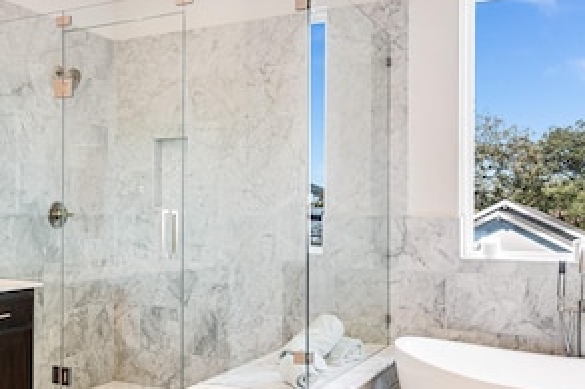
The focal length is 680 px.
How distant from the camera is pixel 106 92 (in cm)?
371

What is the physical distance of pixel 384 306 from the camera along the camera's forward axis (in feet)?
12.2

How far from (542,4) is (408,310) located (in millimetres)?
1739

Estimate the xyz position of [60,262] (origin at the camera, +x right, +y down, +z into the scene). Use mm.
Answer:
(-1284, 376, 3619)

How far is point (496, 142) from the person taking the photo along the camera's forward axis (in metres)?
3.74

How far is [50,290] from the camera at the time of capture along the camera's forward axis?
11.8ft

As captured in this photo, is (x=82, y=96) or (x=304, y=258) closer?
(x=304, y=258)

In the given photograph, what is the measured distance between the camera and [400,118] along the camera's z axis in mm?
3797

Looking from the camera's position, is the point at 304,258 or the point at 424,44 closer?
the point at 304,258

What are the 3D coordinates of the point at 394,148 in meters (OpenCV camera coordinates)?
(0.54, -0.25, 3.80)

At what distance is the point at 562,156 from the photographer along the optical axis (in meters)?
3.65

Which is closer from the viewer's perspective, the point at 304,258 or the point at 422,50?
the point at 304,258

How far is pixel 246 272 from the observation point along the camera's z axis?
358cm

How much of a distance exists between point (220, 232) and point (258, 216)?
23cm

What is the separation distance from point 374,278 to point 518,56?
4.58 ft

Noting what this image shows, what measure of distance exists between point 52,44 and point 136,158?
0.79 metres

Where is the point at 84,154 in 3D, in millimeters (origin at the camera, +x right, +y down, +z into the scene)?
(-1155, -220, 3660)

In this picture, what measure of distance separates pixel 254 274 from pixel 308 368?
755 mm

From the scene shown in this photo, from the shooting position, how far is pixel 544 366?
3264 mm

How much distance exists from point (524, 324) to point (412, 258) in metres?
0.64

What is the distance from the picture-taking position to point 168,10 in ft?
11.6
